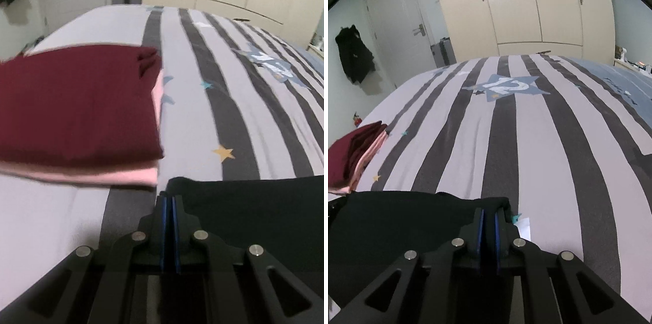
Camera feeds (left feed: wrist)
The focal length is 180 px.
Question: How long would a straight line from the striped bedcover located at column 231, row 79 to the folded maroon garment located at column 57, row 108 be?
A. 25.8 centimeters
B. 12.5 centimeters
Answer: A

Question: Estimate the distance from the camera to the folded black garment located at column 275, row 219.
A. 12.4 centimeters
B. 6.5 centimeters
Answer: A

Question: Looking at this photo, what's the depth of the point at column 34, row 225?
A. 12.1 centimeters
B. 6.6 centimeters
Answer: A

